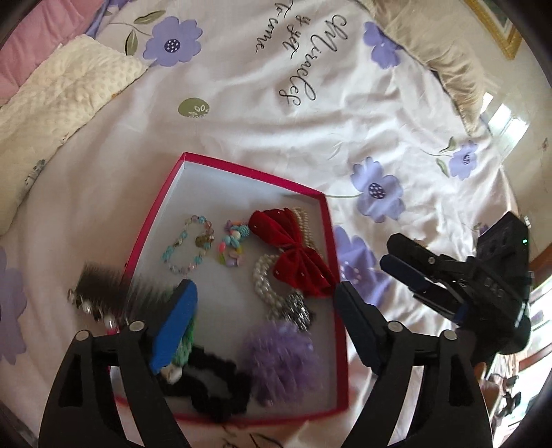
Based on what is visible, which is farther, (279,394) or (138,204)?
(138,204)

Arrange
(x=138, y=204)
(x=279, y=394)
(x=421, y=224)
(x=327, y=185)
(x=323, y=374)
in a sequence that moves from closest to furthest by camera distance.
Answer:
(x=279, y=394), (x=323, y=374), (x=138, y=204), (x=327, y=185), (x=421, y=224)

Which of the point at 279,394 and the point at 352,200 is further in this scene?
the point at 352,200

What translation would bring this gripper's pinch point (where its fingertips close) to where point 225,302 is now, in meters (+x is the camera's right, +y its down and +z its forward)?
(-0.039, 0.037, 0.063)

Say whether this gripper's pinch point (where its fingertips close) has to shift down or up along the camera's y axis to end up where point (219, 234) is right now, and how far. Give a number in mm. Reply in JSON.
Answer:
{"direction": "up", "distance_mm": 28}

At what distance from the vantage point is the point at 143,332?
0.065 m

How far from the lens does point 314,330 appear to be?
206mm

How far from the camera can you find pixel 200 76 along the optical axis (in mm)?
343

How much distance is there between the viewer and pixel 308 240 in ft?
0.879

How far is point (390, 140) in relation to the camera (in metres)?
0.442

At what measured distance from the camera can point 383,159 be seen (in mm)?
439

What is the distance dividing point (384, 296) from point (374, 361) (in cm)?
26.1

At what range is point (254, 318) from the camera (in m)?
0.193

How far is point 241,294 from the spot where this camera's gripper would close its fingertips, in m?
0.083

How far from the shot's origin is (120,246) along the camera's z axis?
183mm

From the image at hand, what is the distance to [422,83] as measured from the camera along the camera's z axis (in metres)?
0.359

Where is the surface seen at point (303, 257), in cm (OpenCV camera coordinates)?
(4.0, 3.3, 22.9)

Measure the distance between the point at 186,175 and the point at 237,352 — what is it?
0.220m

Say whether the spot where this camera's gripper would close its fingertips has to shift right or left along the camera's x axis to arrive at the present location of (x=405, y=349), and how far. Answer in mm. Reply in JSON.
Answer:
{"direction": "right", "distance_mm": 50}

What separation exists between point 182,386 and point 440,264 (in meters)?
0.213

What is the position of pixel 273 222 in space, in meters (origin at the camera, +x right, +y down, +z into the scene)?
(0.007, -0.006, 0.243)

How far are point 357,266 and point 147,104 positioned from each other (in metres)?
0.444

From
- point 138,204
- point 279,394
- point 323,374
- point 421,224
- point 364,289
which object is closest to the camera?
point 279,394

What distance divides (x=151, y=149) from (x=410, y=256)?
333 millimetres

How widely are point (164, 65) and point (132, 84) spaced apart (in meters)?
0.092

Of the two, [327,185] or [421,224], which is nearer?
[327,185]

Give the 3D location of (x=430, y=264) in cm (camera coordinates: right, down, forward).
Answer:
(12.2, 2.7, 12.2)
